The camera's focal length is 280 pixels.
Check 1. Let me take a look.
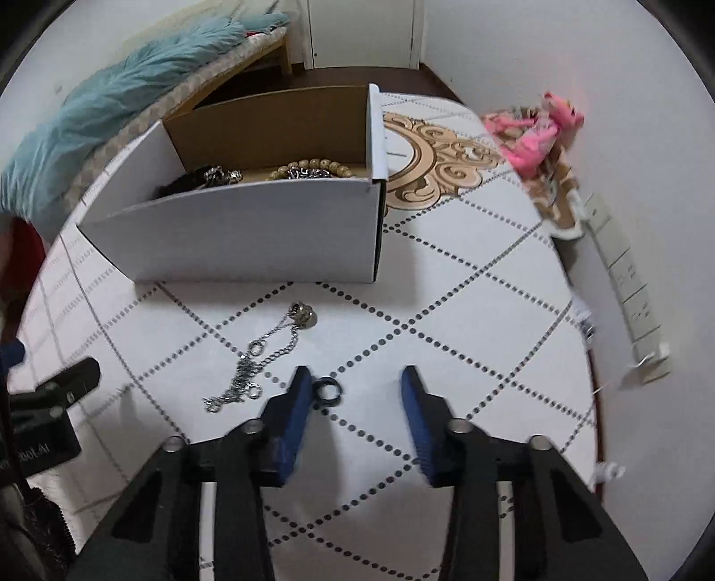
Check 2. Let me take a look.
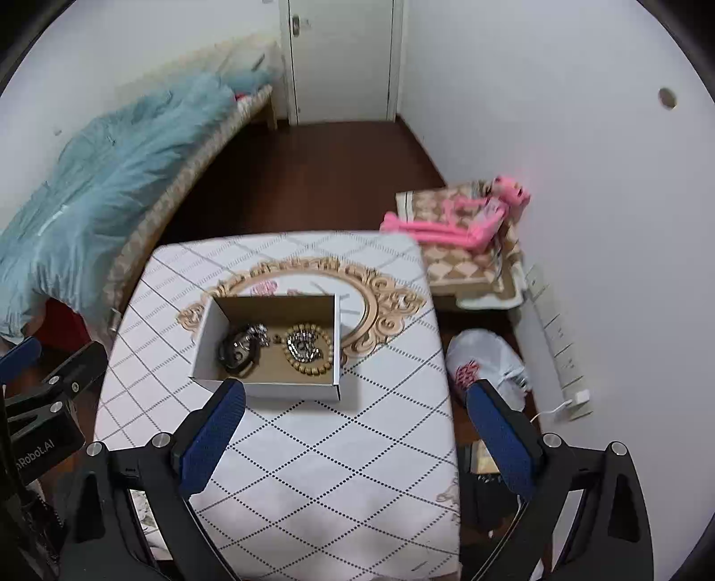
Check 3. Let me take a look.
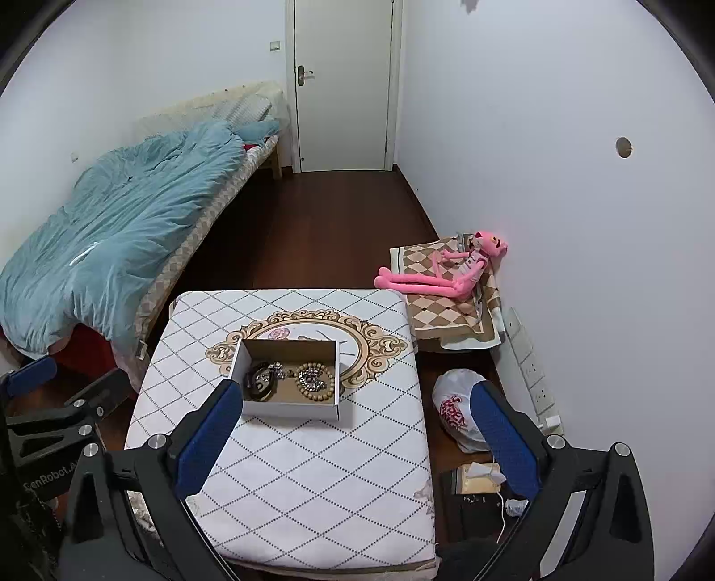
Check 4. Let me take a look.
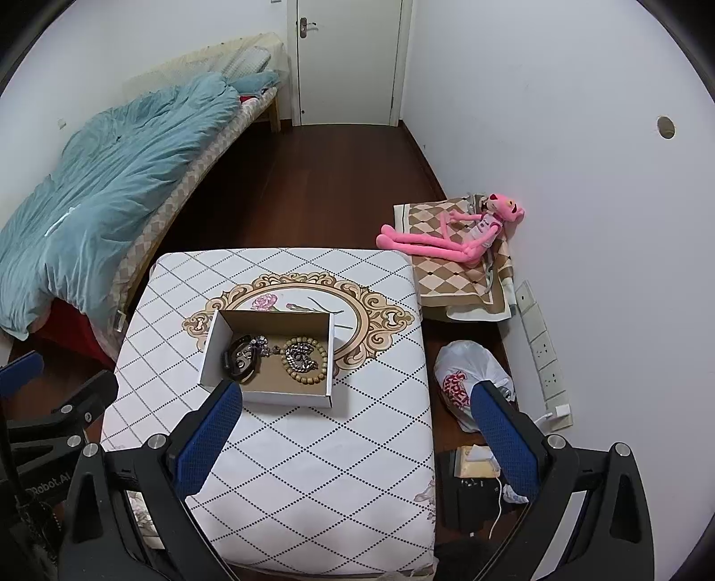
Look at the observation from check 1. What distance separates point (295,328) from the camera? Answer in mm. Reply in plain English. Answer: 142 millimetres.
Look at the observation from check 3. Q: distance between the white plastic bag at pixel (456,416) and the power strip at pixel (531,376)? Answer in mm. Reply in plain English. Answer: Best guess: 260 millimetres.
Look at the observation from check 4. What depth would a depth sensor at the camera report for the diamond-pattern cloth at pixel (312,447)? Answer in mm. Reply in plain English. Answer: Around 343 millimetres.
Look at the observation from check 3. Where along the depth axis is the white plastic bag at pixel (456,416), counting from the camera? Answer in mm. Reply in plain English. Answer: It's roughly 699 millimetres from the lens.
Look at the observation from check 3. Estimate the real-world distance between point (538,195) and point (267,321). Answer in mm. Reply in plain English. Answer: My estimate is 778 millimetres.
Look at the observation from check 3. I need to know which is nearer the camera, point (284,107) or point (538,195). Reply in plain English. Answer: Point (538,195) is closest.
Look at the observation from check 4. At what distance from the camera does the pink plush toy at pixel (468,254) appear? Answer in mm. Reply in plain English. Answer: It's roughly 722 millimetres from the lens.
